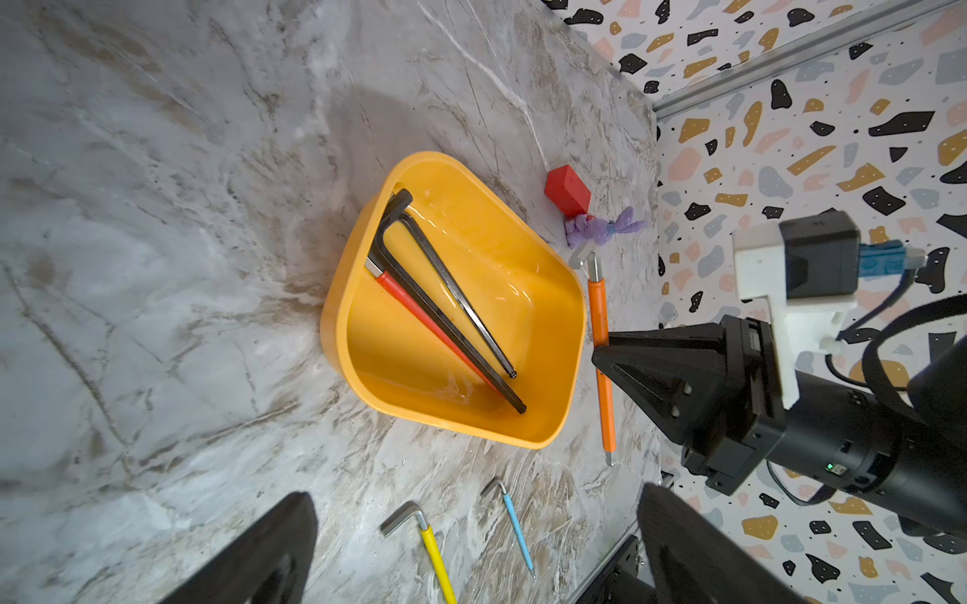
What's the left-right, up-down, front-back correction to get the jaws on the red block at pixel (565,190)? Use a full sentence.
Along the gripper's own axes, the red block at pixel (565,190) is offset from the fingertips by 101mm to the right, 31mm up and 347mm forward.

